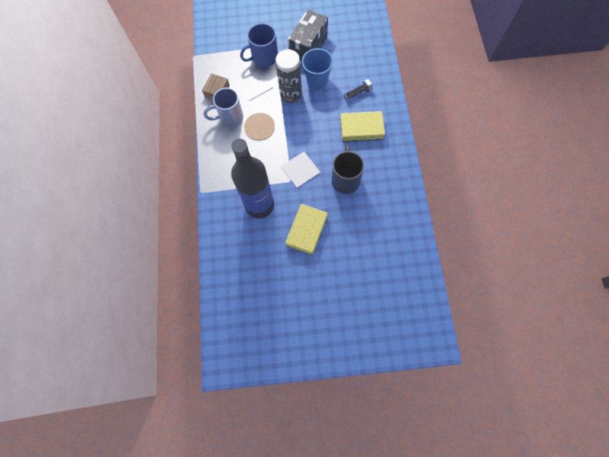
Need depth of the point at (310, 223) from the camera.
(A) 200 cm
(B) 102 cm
B
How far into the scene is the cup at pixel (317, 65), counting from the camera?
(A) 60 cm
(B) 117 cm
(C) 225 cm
B
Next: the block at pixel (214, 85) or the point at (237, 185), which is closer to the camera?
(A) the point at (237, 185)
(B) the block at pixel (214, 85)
A
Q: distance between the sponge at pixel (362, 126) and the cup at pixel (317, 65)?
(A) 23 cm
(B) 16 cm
A
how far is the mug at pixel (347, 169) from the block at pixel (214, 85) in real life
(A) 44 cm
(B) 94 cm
A
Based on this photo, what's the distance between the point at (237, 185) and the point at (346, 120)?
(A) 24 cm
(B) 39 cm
B
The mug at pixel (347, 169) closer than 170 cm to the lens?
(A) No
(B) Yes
B
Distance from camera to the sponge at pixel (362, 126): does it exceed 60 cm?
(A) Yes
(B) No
A
